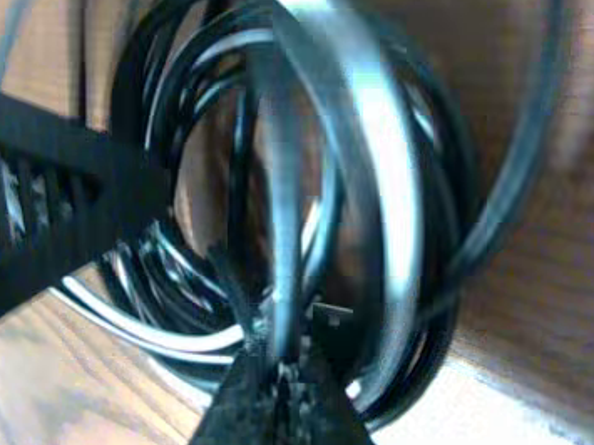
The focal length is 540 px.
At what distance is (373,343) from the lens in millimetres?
110

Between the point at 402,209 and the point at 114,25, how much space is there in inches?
5.70

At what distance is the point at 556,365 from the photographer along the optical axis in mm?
103

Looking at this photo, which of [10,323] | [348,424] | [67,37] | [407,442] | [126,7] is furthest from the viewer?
[10,323]

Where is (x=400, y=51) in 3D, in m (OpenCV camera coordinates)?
(0.022, -0.036, 0.113)

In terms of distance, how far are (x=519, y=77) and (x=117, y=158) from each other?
80mm

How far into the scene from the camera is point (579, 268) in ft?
0.327

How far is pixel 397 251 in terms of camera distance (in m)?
0.101

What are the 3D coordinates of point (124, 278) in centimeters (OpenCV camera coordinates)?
(-4.6, 1.5, 14.4)

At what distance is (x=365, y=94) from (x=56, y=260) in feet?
0.210

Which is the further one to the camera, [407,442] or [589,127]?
[407,442]

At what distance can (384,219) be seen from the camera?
0.102 m

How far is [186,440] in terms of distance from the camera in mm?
173

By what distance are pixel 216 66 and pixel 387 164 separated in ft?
0.210

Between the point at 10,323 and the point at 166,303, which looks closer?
the point at 166,303

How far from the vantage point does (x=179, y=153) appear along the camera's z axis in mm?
153

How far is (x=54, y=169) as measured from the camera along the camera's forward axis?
0.098 metres

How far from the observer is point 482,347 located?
0.111 metres

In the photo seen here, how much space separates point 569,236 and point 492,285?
1.7 centimetres

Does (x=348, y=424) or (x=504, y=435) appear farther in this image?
(x=504, y=435)

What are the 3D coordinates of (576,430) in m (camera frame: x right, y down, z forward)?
(0.050, 0.037, 0.101)

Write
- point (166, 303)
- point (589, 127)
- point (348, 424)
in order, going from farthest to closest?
1. point (166, 303)
2. point (589, 127)
3. point (348, 424)
